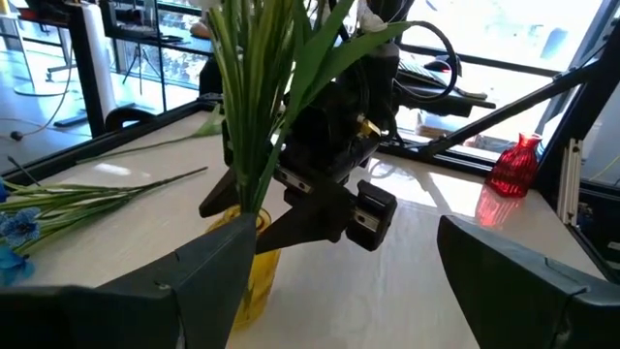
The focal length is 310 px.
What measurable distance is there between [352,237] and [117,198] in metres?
0.30

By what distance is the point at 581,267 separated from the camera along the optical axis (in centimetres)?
41.8

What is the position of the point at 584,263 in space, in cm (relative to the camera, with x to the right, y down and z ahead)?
(37.6, 11.7, 42.9)

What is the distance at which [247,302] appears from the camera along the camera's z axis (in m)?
0.26

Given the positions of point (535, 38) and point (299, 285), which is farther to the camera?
point (535, 38)

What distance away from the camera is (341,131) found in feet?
0.84

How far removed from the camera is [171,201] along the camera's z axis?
0.42 metres

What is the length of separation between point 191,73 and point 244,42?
303.6 centimetres

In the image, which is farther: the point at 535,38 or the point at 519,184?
the point at 535,38

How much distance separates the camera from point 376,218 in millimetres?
241

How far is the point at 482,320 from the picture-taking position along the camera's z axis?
81 mm

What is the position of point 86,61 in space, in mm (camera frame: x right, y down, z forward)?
(-1468, -761, 2016)

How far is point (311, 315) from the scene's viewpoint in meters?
0.29

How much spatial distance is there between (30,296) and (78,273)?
1.071 ft

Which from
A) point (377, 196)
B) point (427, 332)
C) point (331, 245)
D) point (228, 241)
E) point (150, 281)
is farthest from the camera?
point (331, 245)

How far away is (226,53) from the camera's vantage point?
186 mm

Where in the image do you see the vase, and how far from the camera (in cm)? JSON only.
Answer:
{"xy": [261, 278], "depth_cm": 25.5}

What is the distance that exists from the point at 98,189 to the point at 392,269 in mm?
364
